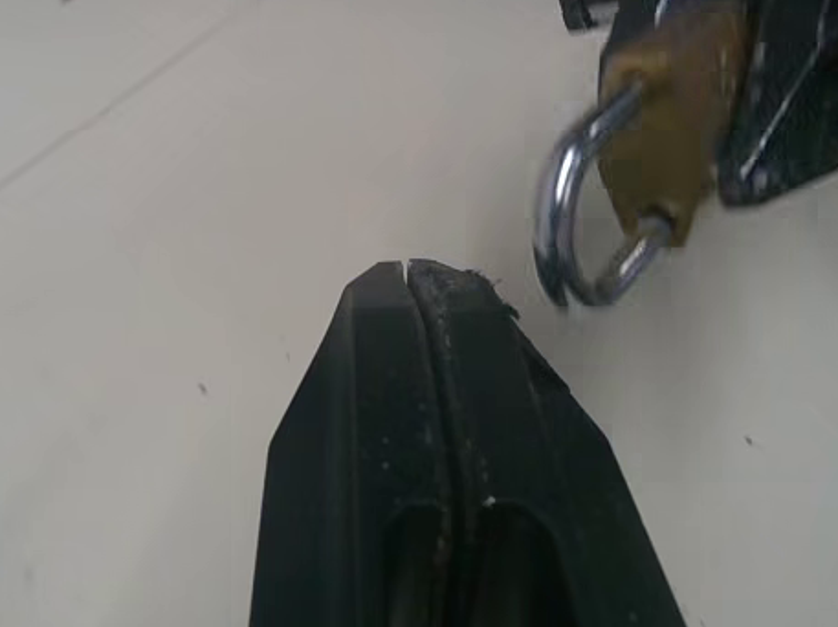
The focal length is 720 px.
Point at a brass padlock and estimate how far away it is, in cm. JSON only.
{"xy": [655, 127], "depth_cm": 8.6}
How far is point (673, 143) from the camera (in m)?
0.085
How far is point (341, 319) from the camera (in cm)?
7.7
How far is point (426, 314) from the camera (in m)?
0.077
